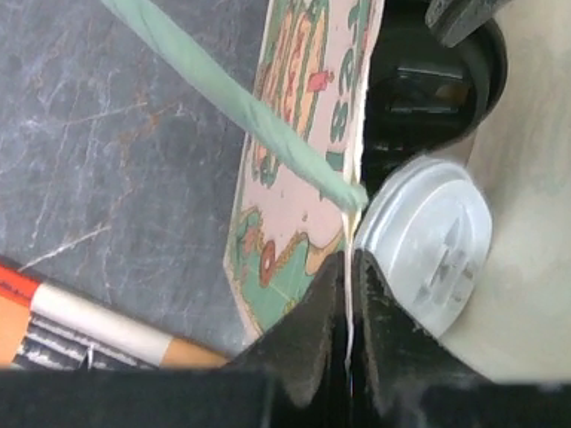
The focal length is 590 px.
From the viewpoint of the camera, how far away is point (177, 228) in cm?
41.6

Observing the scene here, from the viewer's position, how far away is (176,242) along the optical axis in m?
0.416

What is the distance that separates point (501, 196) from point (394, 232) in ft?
0.222

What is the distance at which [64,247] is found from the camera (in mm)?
420

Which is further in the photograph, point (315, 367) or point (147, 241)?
point (147, 241)

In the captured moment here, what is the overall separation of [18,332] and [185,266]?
4.56 inches

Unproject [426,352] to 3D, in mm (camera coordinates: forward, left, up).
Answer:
(79, -19, -19)

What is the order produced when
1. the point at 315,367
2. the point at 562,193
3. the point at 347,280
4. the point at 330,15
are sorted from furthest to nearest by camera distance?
the point at 562,193 > the point at 330,15 > the point at 347,280 > the point at 315,367

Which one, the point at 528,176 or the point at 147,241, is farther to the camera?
the point at 147,241

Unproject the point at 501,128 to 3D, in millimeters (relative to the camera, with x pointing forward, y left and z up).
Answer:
(274, -106, 42)

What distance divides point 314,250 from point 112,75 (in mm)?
309

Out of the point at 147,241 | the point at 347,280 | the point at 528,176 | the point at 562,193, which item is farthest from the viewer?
the point at 147,241

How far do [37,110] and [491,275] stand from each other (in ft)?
1.069

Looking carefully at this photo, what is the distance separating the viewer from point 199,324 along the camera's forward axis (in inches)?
16.30

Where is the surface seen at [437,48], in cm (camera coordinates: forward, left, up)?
(23.2, -6.3, 6.9)

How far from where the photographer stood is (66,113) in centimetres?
42.2

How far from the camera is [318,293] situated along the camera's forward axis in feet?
0.347

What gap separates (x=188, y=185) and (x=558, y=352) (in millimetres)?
272

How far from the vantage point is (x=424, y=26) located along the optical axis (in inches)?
8.95

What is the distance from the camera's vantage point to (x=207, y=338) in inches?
16.28

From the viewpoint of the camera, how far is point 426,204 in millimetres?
242

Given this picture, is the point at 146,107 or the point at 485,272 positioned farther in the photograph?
the point at 146,107

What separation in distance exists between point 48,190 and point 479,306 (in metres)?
0.301
